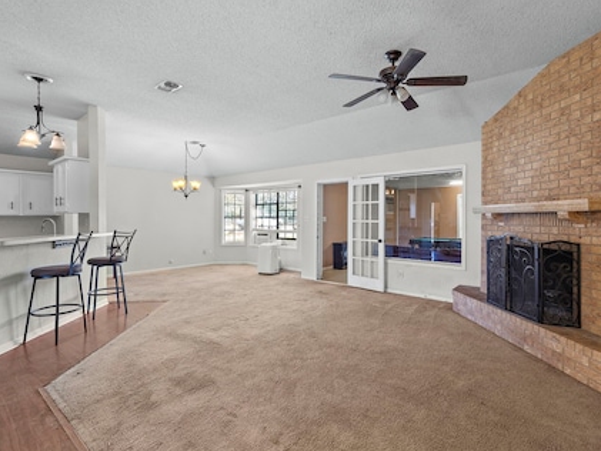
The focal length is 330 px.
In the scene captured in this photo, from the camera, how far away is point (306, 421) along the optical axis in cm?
205

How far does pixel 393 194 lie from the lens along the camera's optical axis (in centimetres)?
614

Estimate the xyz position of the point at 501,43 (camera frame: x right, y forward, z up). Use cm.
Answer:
(179, 277, 161)

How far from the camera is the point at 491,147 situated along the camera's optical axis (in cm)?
414

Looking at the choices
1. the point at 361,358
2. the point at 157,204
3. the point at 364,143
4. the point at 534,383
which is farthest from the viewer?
the point at 157,204

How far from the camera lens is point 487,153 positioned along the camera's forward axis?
4.25 meters

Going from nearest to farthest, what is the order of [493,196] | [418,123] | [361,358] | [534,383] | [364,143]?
[534,383] → [361,358] → [493,196] → [418,123] → [364,143]

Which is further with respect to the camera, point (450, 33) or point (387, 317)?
point (387, 317)

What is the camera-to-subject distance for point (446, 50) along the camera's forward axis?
293 cm

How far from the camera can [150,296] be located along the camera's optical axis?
18.3 ft

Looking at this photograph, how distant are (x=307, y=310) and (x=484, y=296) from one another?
7.47ft

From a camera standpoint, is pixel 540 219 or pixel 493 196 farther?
pixel 493 196

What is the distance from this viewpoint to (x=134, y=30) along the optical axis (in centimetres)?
278

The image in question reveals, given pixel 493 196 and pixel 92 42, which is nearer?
pixel 92 42

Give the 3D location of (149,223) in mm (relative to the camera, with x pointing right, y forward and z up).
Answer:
(-3454, 8050, 59)

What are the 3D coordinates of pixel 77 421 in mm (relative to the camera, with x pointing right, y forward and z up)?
(-1328, 2152, -1184)

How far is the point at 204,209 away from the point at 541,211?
775 centimetres

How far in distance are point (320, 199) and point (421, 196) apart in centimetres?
207

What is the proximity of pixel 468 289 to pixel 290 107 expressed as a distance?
3530 millimetres

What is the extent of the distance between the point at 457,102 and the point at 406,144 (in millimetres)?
1269

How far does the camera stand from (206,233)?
29.8 feet

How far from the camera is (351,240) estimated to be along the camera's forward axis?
632cm

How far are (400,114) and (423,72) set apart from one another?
53.7 inches
